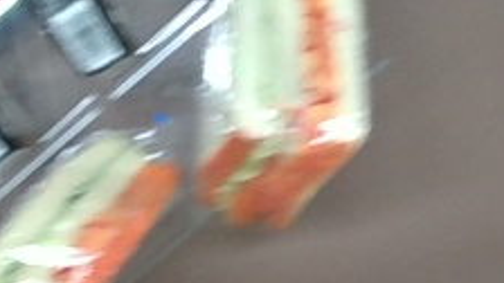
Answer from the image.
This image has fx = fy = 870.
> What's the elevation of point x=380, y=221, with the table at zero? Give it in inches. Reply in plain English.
It's 0 inches up.
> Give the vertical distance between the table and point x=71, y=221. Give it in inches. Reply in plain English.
It's 8 inches up.
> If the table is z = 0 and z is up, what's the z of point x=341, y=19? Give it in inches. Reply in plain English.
Its height is 8 inches.
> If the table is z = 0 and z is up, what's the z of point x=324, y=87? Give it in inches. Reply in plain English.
It's 10 inches up.
